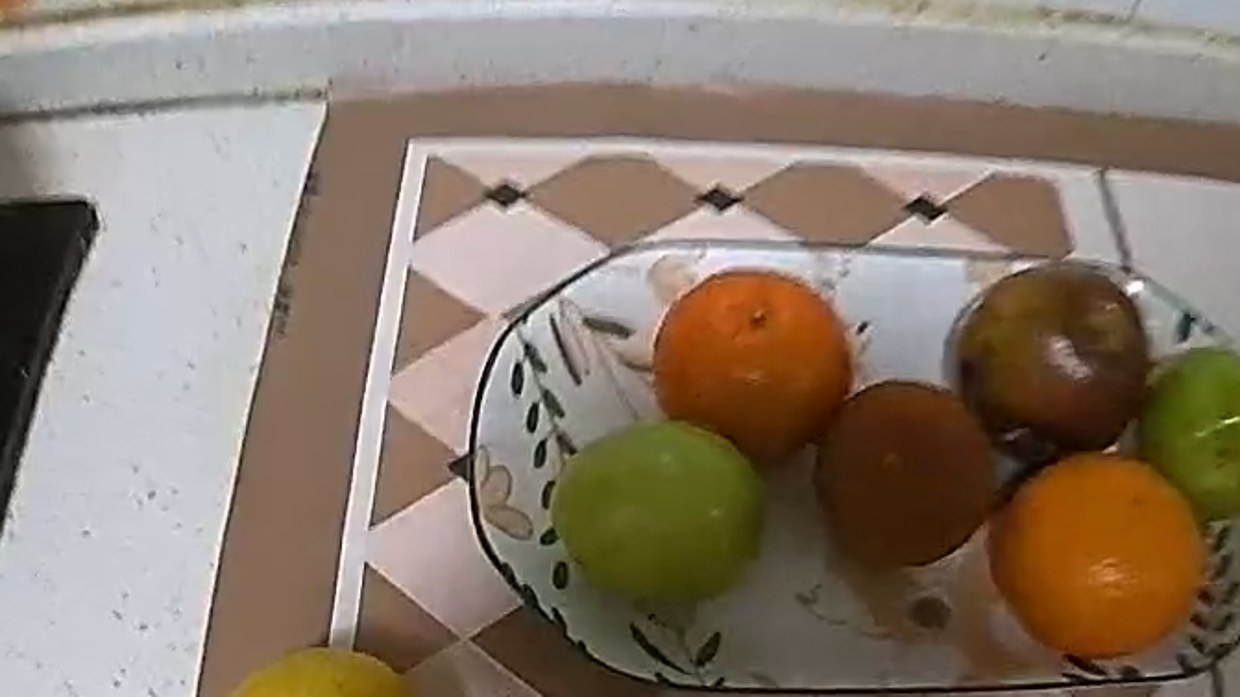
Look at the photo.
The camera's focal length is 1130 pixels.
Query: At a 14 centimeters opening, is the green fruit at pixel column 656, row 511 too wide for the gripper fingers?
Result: nope
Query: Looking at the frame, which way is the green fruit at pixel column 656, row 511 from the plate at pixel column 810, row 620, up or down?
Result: up
